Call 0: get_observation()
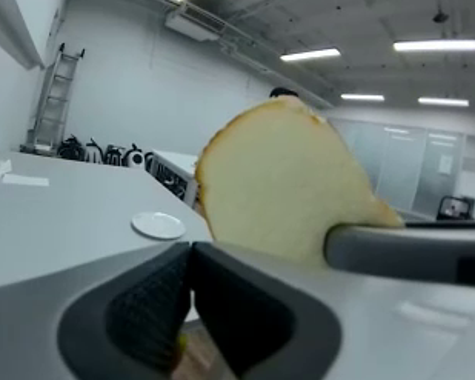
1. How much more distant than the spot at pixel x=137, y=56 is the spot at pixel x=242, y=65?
about 1.59 m
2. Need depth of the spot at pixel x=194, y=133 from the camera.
about 4.38 m
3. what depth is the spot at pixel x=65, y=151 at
about 2.45 m
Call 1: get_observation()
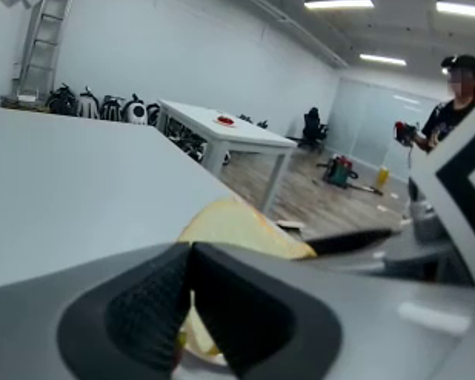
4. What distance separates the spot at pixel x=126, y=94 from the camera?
about 2.89 m
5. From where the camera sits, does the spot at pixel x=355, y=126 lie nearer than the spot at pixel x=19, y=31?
nope
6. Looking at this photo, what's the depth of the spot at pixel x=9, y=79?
about 1.58 m
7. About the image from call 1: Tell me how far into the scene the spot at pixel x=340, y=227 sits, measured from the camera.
about 2.50 m
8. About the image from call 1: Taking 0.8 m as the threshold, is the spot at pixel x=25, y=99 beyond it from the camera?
yep
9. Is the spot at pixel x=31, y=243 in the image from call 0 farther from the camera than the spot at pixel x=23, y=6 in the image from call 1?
nope
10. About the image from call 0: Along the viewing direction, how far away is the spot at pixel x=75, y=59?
about 2.45 m
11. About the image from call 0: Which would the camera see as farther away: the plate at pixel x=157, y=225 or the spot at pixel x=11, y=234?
the plate at pixel x=157, y=225
